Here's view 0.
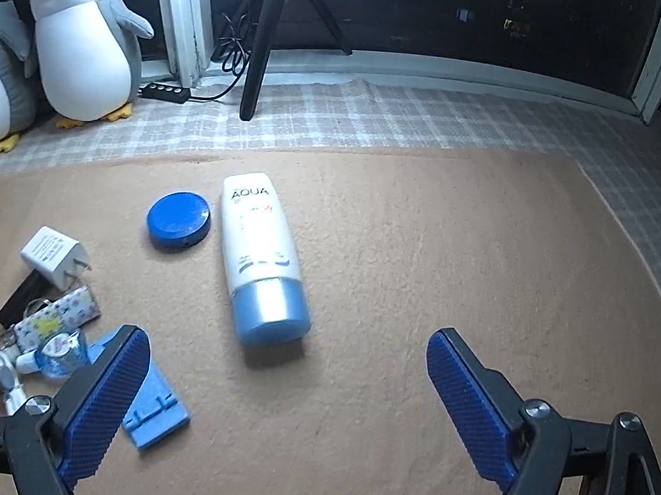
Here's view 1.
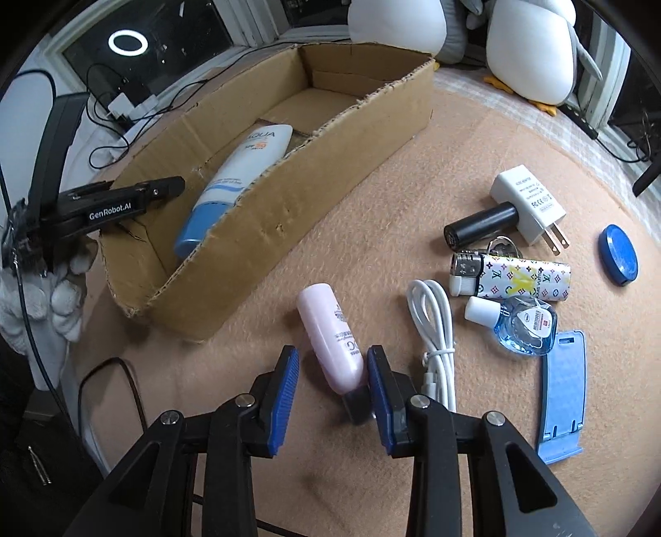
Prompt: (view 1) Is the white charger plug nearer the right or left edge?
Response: right

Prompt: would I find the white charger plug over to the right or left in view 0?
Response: left

